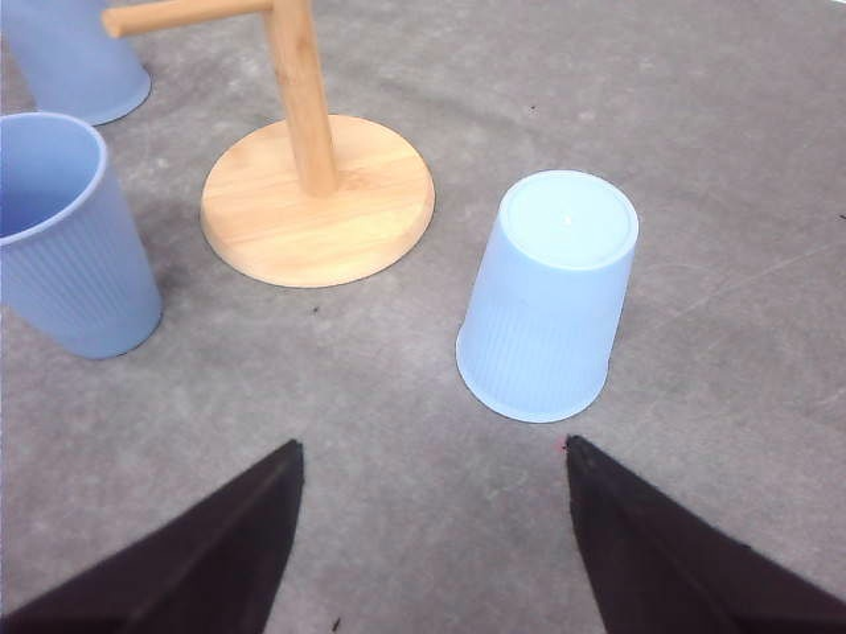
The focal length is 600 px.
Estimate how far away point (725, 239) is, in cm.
38.5
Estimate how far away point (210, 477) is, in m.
0.291
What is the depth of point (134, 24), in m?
0.230
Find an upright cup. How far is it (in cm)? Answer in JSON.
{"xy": [60, 238], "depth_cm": 24.8}
